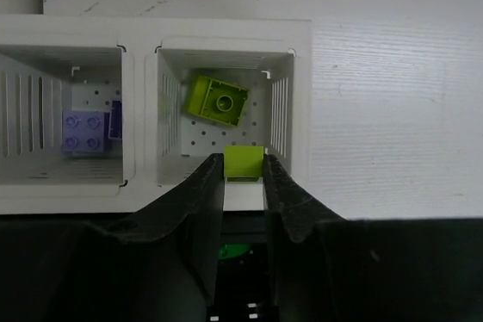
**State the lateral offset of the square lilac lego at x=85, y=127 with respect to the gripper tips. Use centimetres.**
12.6 cm left

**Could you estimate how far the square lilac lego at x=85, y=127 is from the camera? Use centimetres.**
About 26.1 cm

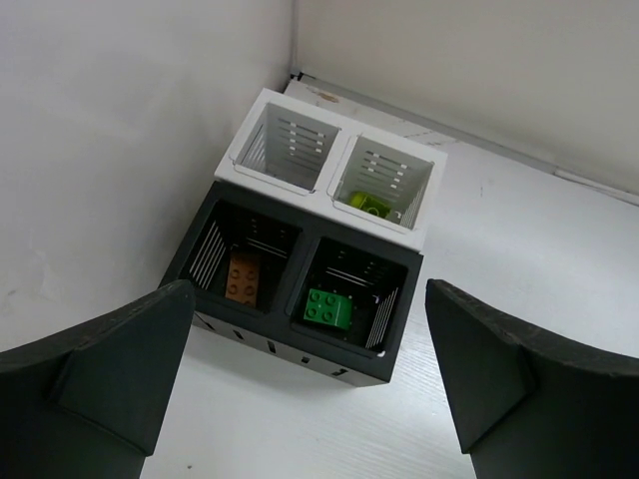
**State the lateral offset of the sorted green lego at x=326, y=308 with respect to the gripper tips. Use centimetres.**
1.1 cm right

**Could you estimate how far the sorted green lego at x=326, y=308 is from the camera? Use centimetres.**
About 38.6 cm

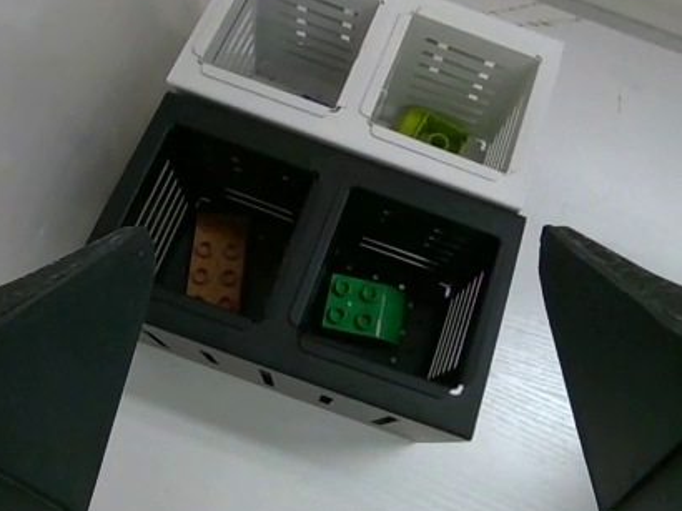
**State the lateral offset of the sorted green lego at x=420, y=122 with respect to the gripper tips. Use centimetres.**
4.1 cm right

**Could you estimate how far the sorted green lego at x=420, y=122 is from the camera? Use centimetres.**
About 42.4 cm

